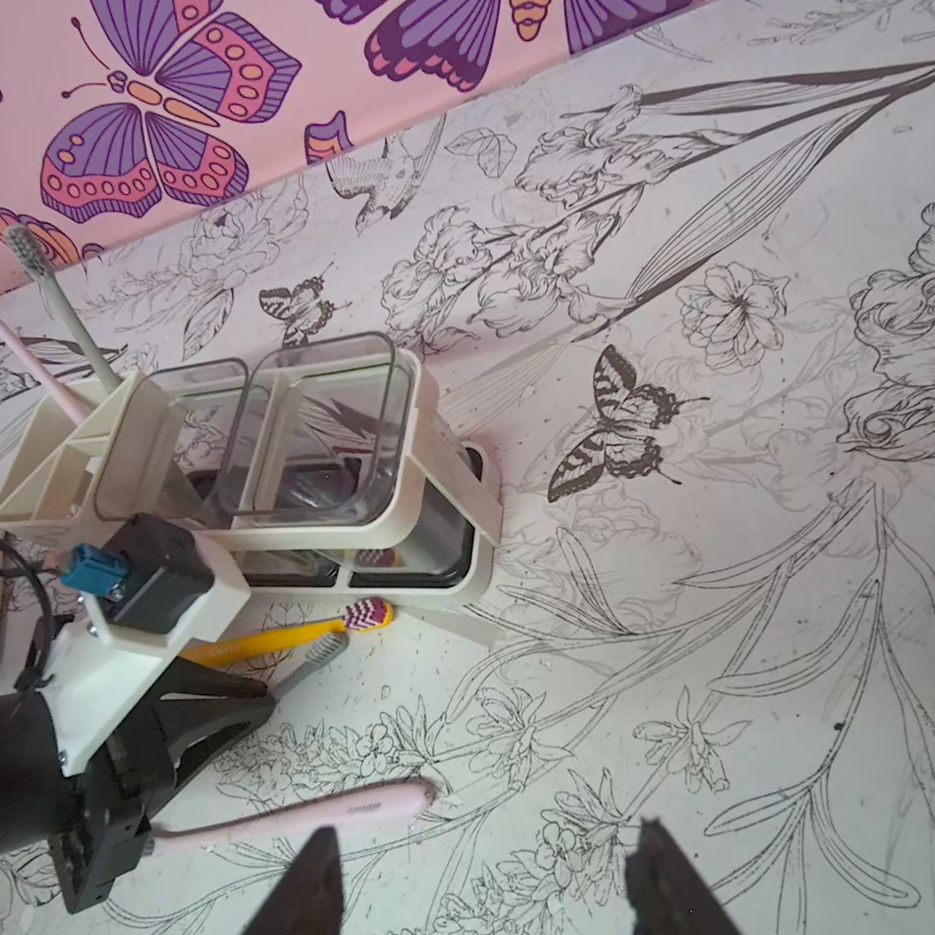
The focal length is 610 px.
For the fingertips to be even with the toothbrush holder @ <34, 481>, the arm must advance 21.7 cm.
The lateral correction needed for the toothbrush holder @ <34, 481> is to the left.
